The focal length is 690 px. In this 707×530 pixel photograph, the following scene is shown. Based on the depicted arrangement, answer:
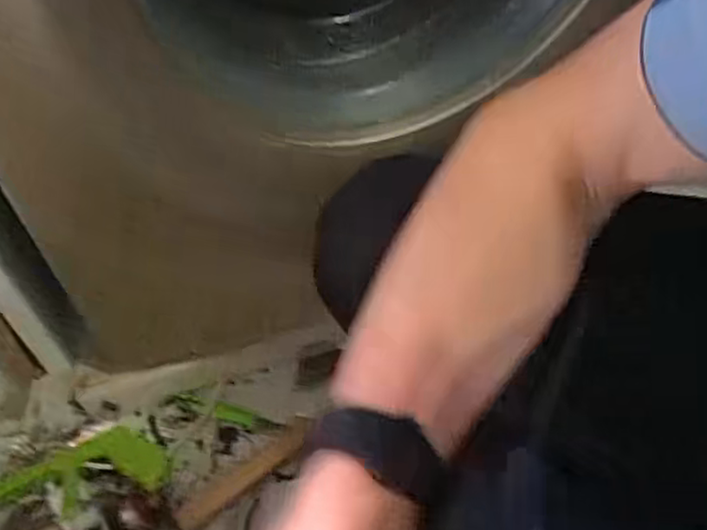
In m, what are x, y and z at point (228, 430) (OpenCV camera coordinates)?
(-0.148, 0.196, 0.796)

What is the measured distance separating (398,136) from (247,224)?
0.141m

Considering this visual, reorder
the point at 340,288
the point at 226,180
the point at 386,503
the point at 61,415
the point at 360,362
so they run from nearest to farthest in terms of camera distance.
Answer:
1. the point at 386,503
2. the point at 360,362
3. the point at 340,288
4. the point at 226,180
5. the point at 61,415

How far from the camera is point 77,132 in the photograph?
1.542 ft

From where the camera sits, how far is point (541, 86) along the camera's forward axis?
327 mm

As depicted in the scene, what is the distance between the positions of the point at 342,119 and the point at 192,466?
441 millimetres

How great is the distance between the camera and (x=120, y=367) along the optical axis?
0.743 meters

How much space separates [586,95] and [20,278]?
0.500m

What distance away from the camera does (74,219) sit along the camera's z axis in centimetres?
54.2

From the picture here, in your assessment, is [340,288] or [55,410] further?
[55,410]

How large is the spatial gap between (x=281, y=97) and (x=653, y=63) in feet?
1.036

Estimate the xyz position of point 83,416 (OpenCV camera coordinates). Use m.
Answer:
(-0.308, 0.173, 0.754)

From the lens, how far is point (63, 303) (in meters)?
0.632

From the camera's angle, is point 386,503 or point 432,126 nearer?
point 386,503

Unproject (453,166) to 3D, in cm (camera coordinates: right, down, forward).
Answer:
(4.5, -4.5, 32.3)

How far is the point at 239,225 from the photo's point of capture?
567mm

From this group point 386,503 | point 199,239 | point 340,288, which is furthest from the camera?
point 199,239

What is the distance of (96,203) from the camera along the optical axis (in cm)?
52.9

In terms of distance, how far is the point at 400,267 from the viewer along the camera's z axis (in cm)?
31.2

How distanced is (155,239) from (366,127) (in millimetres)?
197

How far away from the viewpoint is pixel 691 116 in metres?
0.263

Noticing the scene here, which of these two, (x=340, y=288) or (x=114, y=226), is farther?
(x=114, y=226)

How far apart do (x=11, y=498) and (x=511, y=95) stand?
0.674m
